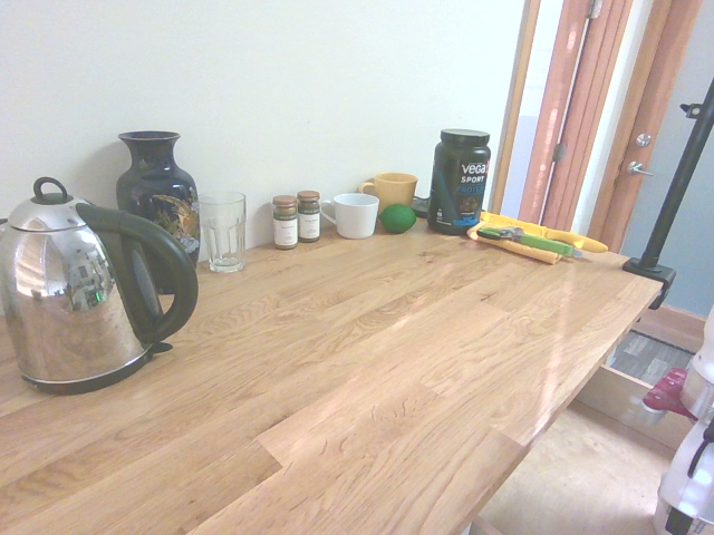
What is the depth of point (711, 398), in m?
0.448
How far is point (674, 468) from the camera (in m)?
0.439
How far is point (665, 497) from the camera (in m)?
0.448
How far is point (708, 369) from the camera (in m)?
0.451
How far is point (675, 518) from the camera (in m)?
0.522
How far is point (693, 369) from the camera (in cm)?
47.1
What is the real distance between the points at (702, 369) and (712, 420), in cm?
5.2
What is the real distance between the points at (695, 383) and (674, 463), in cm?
8.8
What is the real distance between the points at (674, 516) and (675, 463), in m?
0.144
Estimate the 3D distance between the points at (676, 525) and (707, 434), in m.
0.180
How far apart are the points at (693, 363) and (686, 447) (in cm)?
9.3
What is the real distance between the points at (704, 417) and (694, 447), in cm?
4.1
